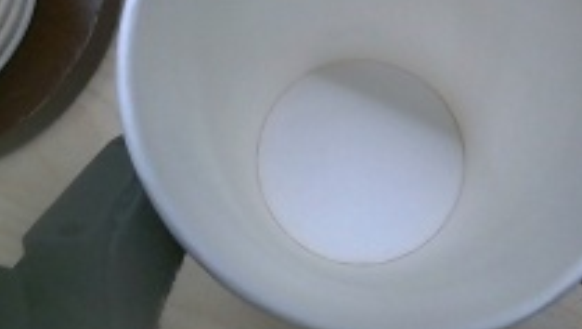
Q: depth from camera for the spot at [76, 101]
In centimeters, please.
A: It's about 16.6 cm away.
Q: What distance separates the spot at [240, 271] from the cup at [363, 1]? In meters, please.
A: About 0.056 m.
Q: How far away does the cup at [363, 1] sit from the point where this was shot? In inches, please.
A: About 4.0 in from the camera.
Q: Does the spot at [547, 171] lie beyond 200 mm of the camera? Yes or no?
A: No.
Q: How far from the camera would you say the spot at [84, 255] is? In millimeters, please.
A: Maybe 67 mm.
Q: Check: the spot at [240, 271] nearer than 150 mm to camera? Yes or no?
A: Yes.
